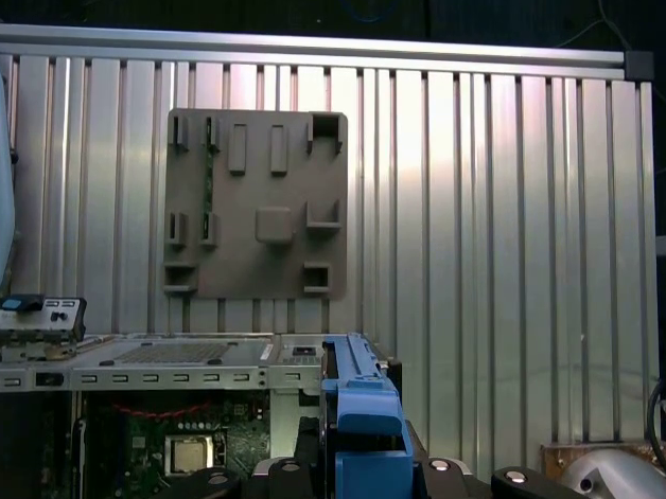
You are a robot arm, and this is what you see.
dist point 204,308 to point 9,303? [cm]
18.6
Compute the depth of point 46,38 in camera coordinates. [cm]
48.2
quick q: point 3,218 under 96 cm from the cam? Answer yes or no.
yes
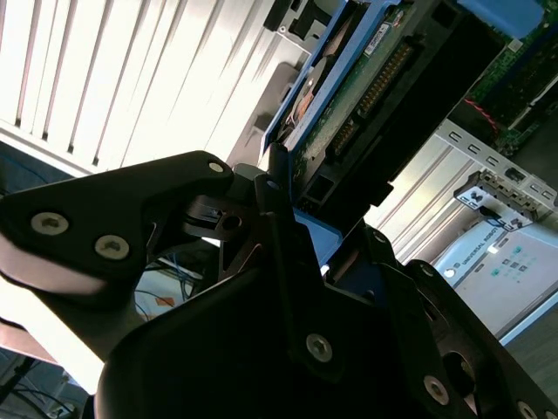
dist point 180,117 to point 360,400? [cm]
47.5
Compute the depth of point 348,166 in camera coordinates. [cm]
12.0
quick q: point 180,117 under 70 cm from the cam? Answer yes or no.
yes
